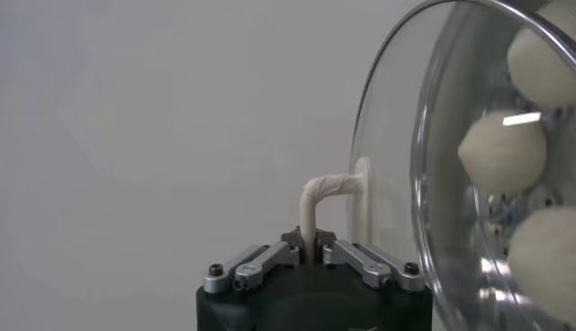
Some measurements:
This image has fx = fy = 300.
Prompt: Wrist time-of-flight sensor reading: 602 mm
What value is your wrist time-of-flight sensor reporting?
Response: My wrist time-of-flight sensor is reporting 602 mm.

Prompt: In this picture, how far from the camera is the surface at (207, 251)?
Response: 50.4 cm

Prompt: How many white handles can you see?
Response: I can see one white handle.

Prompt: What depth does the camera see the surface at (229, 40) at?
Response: 49.8 cm

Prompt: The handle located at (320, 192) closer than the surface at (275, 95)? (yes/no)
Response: Yes

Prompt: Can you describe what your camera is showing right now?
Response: My gripper is at the white handle of a clear lid, beside a clear round container holding pale, rounded items, against a plain grey background.

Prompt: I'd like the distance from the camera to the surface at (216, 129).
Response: 50.1 cm

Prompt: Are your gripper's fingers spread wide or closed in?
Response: Closed in

